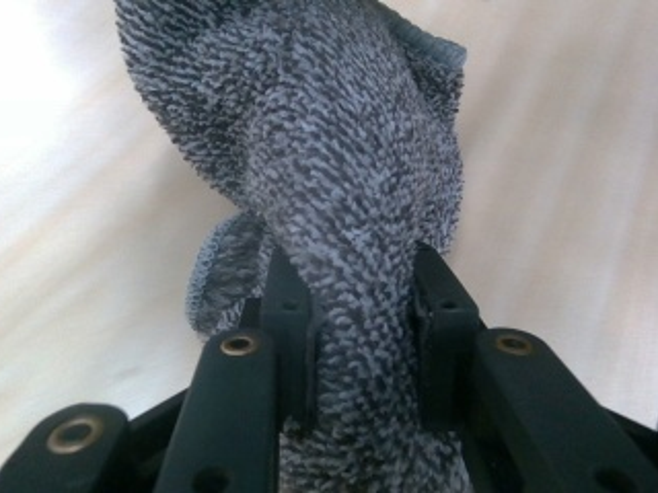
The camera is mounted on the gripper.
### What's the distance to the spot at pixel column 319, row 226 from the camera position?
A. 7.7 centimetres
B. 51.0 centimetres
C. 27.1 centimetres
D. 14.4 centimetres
A

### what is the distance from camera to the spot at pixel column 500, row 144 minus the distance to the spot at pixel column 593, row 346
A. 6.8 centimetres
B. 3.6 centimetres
B

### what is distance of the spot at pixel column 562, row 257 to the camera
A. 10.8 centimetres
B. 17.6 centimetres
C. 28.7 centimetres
B

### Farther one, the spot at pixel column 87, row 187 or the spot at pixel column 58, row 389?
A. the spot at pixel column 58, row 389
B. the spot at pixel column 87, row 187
B

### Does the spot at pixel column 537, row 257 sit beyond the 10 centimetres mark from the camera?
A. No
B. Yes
B

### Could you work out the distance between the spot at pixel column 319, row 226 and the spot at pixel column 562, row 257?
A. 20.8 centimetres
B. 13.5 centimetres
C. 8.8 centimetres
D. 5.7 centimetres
B

